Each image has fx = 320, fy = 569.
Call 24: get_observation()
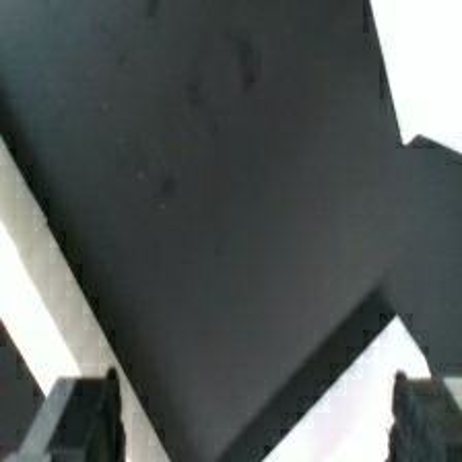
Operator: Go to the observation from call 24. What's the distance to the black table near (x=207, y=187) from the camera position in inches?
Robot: That's 7.5 inches.
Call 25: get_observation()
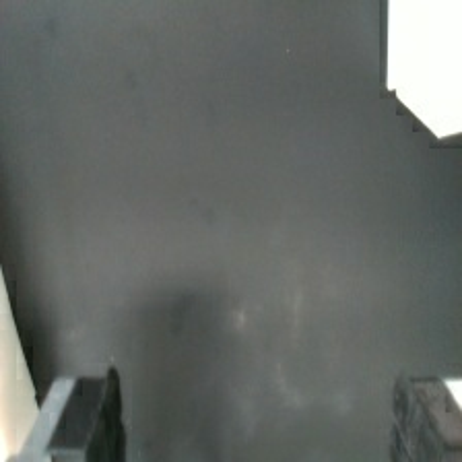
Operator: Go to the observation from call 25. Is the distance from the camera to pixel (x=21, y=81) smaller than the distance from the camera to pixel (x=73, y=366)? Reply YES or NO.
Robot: YES
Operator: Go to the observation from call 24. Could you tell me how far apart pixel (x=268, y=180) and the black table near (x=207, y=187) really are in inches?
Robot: The distance is about 1.4 inches.
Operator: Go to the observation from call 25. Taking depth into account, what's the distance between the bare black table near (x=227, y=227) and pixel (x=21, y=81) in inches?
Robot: The distance is about 4.1 inches.
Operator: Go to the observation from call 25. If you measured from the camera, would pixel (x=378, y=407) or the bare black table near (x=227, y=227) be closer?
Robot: The nearer one is the bare black table near (x=227, y=227).
